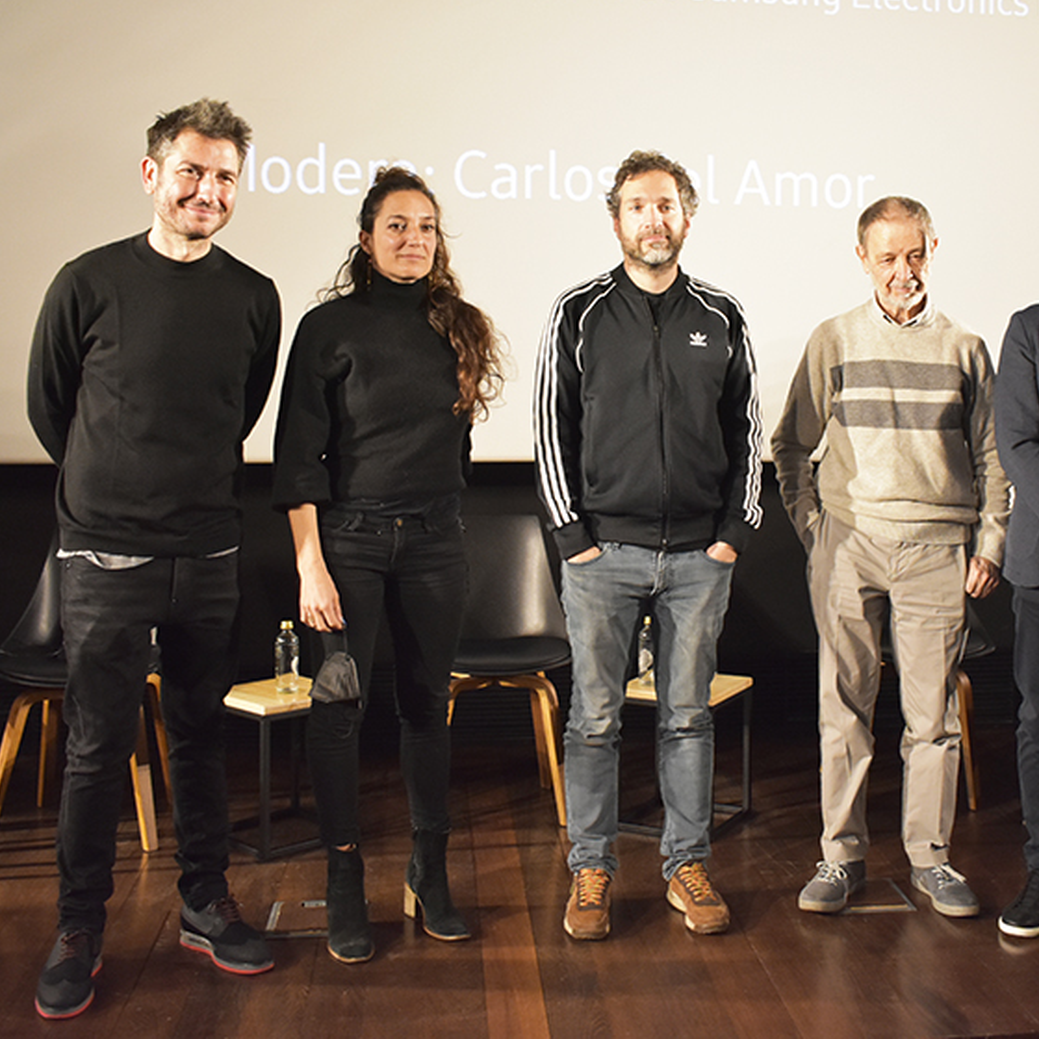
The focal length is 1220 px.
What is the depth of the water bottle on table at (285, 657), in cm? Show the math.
Edge pixels: (286, 619), (287, 695)
Physical size ≈ 21.6 cm
Size in the image = √((287 − 286)² + (695 − 619)²) = 76 px
Distance = focal length × physical size ÷ size in the image = 1220 × 21.6 ÷ 76 = 346.7 cm
